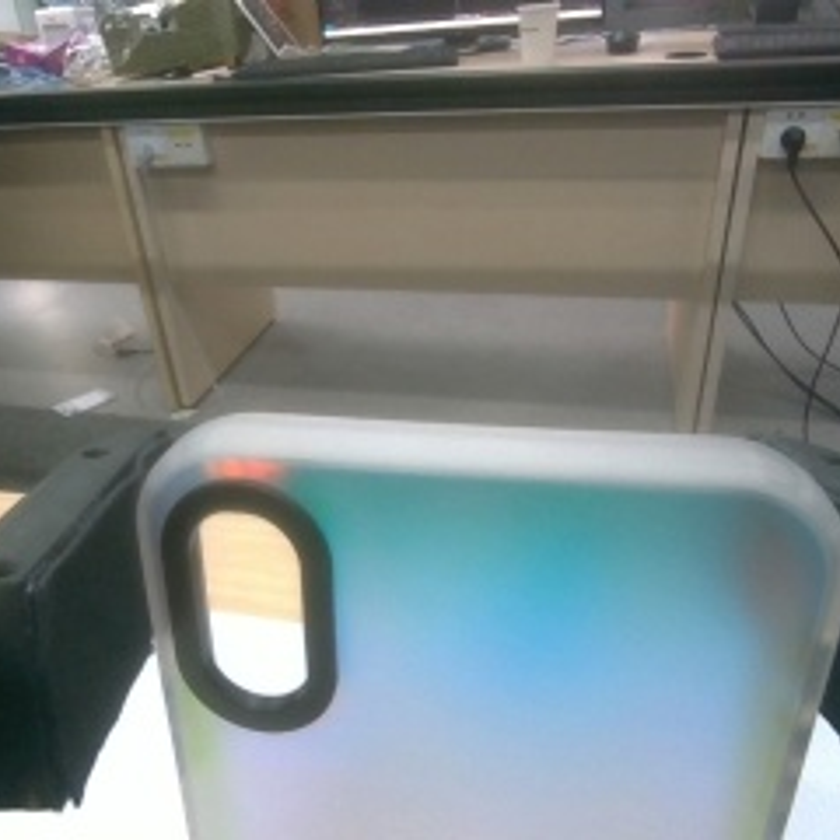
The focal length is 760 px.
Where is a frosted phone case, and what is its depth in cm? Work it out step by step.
Pixel: (579, 586)
Edges: (155, 628), (838, 628)
Span in the image = 838 - 155 = 683 px
Actual span: about 7.0 cm
Distance = focal length * actual span / span in the image = 760 * 7.0 / 683 = 7.8 cm
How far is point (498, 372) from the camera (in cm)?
196.2
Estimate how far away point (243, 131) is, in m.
1.487
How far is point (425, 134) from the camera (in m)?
1.427
